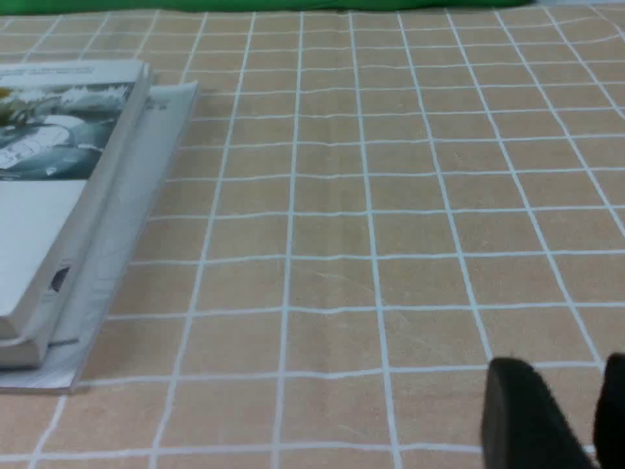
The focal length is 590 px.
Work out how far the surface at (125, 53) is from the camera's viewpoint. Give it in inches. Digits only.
23.8
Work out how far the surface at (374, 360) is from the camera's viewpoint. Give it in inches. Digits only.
11.6
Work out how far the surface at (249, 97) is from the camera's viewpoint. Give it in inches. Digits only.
20.4
